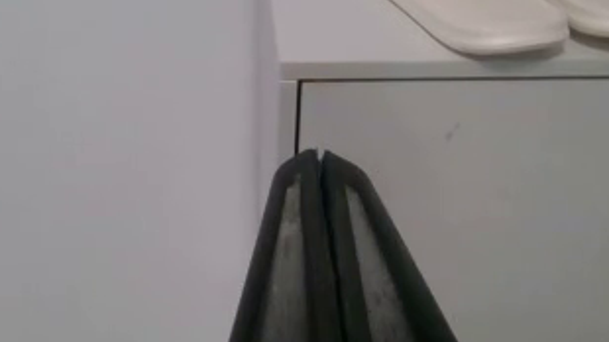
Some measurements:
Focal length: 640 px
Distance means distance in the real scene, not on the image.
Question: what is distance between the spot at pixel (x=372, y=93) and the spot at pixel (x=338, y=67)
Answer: 0.020 metres

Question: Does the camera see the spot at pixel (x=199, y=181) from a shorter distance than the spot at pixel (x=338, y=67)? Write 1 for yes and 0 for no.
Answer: 0

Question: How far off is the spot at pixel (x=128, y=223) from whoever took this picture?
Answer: 0.621 metres

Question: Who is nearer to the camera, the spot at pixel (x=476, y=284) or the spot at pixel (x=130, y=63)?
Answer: The spot at pixel (x=476, y=284)

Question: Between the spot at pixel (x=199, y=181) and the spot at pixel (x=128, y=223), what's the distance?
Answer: 0.086 metres

